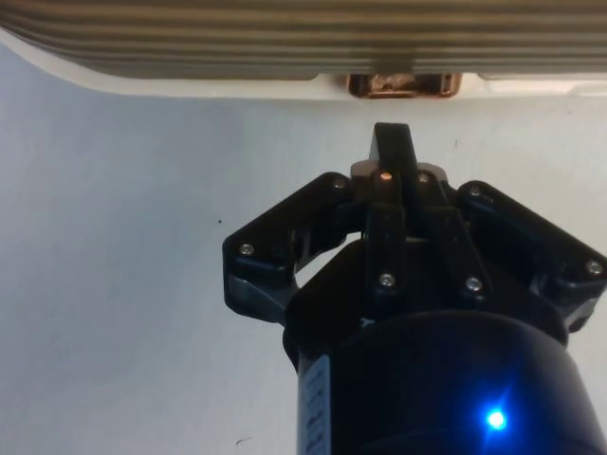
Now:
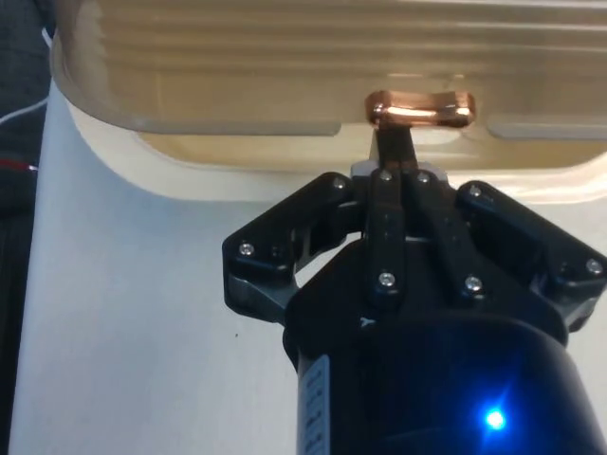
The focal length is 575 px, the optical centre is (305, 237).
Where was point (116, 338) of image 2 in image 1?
[77, 227]
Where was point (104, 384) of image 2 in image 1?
[71, 276]
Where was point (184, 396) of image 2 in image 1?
[164, 288]
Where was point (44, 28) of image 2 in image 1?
out of view
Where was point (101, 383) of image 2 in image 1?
[67, 275]
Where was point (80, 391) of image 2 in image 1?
[44, 283]
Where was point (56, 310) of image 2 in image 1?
[0, 195]
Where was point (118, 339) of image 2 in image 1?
[79, 228]
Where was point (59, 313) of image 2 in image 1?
[4, 198]
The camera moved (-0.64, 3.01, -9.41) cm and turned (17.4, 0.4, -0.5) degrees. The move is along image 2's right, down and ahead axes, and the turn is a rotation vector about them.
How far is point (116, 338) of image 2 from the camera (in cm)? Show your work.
Same point in image 1: (77, 227)
Lens distortion: small
With the camera's turn undone = (77, 227) rotated by (-17.4, -0.4, 0.5) degrees = (62, 404)
Shift in y = 404 - 338 = 66 px
Pixels from centre = 404 - 237 = 167 px
Depth = (focal length * move down - pixels from centre * move ahead) / shift = (575 * 3.01 - 167 * (-9.41)) / 66 = (1730.75 - (-1571.47)) / 66 = 3302.22 / 66 = 50.0 cm
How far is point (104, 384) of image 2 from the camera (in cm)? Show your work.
Same point in image 1: (71, 276)
Lens distortion: small
With the camera's turn undone = (71, 276) rotated by (-17.4, -0.4, 0.5) degrees = (48, 459)
Shift in y = 459 - 384 = 75 px
Pixels from centre = 459 - 237 = 222 px
Depth = (focal length * move down - pixels from centre * move ahead) / shift = (575 * 3.01 - 222 * (-9.41)) / 75 = (1730.75 - (-2089.02)) / 75 = 3819.77 / 75 = 50.9 cm
